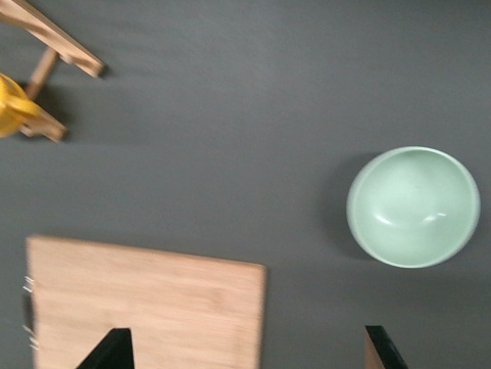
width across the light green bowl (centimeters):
13.9
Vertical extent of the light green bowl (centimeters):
5.1
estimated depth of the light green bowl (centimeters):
47.4
